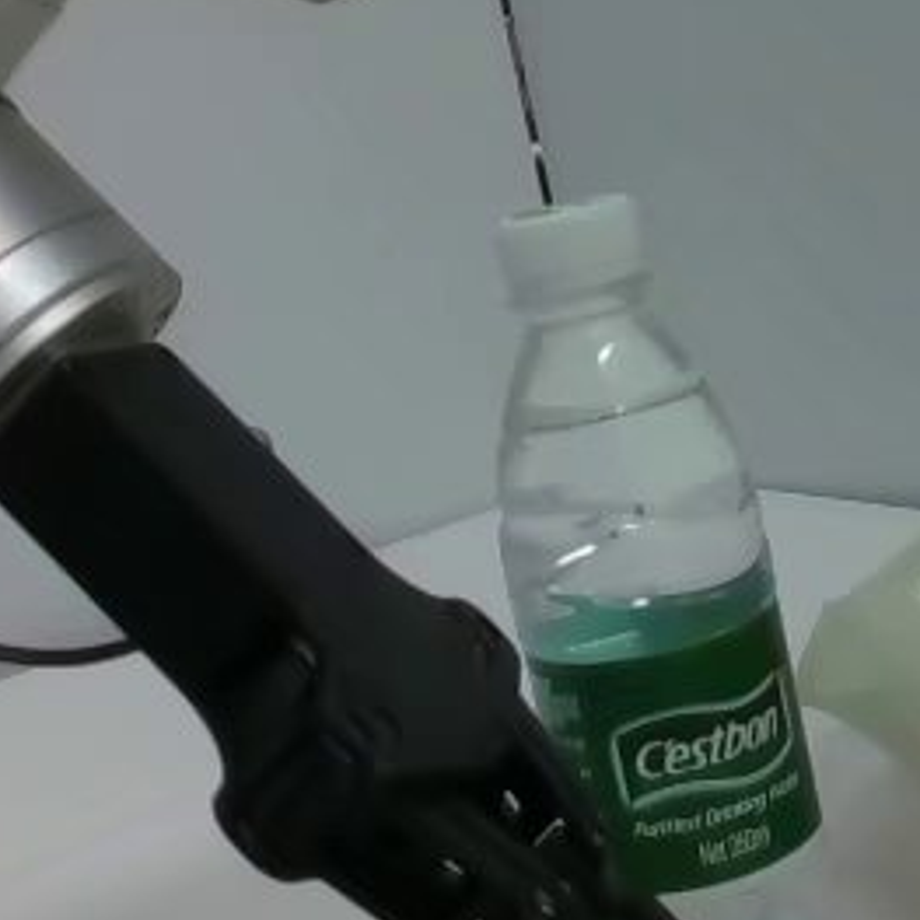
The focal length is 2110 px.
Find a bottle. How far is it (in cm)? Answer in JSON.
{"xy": [652, 596], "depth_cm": 45.1}
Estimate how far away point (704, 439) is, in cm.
46.3
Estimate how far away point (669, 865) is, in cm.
45.2
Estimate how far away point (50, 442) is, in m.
0.38
